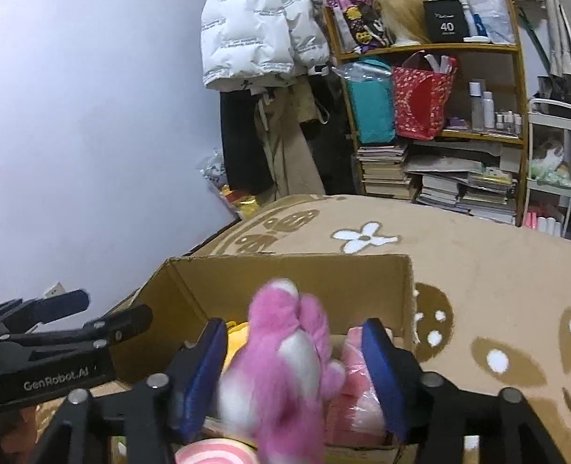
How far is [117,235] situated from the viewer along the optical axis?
1.076 m

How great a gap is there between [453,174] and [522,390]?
96.7 cm

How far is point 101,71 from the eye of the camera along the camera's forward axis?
0.867 metres

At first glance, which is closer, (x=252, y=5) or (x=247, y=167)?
(x=252, y=5)

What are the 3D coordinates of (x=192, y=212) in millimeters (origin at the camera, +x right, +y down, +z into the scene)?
(-439, -95, 1313)

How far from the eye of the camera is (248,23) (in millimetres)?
744

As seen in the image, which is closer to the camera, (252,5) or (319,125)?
(252,5)

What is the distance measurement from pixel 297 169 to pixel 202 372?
1.173 m

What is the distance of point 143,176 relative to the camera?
1.112 meters

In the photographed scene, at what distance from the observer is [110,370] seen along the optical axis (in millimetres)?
111

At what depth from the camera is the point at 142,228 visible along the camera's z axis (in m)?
1.153

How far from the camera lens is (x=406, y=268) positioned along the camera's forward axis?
0.673 feet

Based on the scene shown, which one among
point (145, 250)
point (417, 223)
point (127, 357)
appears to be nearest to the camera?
point (127, 357)

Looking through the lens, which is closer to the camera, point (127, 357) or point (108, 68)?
point (127, 357)

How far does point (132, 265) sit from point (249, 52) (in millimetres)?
974

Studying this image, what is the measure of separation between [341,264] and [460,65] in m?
1.091

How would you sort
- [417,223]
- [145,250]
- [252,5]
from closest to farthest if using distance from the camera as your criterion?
[417,223], [252,5], [145,250]

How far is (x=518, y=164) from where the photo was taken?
2.549 feet

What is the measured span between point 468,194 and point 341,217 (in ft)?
2.459

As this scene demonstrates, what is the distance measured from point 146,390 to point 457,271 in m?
0.364

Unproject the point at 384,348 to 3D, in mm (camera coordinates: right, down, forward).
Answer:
(35, 41, 91)

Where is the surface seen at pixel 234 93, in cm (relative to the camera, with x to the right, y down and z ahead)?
(-20.7, -55.4, 104.6)

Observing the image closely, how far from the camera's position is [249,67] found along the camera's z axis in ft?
2.593
